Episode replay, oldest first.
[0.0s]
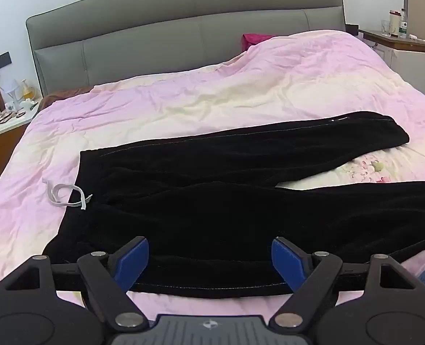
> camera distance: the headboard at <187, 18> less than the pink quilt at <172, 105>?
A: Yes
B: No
B
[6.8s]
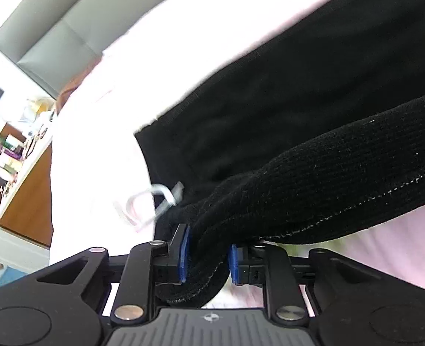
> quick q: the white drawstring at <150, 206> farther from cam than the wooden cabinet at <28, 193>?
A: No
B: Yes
A
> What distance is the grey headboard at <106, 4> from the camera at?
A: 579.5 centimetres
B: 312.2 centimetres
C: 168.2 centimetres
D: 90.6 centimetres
D
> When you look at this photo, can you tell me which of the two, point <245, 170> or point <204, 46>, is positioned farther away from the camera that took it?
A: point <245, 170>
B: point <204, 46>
B
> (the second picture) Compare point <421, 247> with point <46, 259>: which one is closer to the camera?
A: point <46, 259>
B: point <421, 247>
B
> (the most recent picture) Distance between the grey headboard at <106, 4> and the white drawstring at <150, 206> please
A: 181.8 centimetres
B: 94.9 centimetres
B
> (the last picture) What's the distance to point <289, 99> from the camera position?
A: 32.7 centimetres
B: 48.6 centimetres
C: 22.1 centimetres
A
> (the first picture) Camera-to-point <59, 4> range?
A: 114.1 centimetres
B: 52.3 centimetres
A
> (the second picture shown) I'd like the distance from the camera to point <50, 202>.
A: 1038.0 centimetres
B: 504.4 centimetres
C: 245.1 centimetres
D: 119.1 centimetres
D
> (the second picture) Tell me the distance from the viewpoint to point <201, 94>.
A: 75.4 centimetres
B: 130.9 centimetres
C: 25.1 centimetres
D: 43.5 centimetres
D
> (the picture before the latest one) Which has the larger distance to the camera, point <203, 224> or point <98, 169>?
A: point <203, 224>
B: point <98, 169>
B
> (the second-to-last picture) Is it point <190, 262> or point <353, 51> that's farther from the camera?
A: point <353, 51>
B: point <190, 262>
A
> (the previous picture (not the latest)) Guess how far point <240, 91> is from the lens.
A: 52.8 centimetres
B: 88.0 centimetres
B
